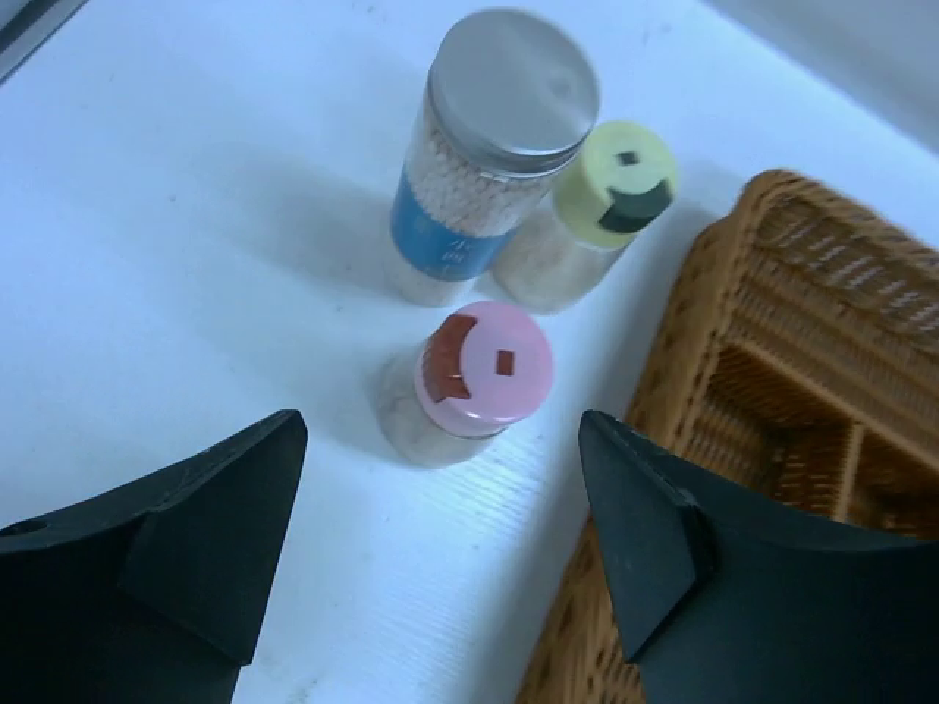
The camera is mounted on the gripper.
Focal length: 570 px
**Question:** Need the left-right offset of the tray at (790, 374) wrt the fingertips. Use millimetres. Tell me briefly.
**Answer:** Around 175 millimeters right.

**Question:** Measure how far the shiny grey cap is from the gripper's fingertips. Use millimetres. Answer in a sentence.
**Answer:** The fingertips are 113 millimeters from the shiny grey cap.

**Question:** If the end effector travels 200 millimeters straight along where it's pointed, does it stop short of the tray? (yes/no)
**Answer:** no

